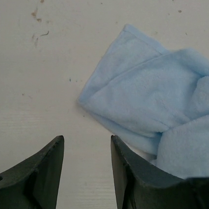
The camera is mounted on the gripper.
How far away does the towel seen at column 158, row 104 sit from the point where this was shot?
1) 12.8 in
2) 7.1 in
1
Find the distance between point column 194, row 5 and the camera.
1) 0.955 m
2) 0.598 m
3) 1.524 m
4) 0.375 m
4
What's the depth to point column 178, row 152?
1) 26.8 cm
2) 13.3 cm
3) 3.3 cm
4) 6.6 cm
1
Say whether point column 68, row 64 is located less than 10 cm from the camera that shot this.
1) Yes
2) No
2
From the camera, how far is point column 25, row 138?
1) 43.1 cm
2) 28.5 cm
2
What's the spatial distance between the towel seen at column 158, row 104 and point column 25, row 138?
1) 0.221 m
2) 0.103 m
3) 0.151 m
1
